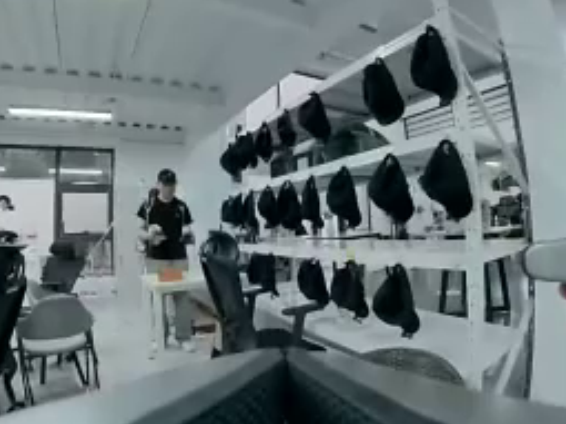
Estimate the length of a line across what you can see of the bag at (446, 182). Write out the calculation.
True size ~ 21.2 cm
Edge pixels: (433, 156), (463, 216)
Size in pixels = sqrt((463 - 433)**2 + (216 - 156)**2) = 67 px
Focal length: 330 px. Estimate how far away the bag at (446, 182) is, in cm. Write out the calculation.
Depth = focal length * true size / size in pixels = 330 * 21.2 / 67 = 104.4 cm
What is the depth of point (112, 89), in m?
3.55
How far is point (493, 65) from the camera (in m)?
1.40
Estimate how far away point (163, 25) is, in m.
2.65
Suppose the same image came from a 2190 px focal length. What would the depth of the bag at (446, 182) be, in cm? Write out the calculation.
Depth = focal length * true size / size in pixels = 2190 * 21.2 / 67 = 693.0 cm
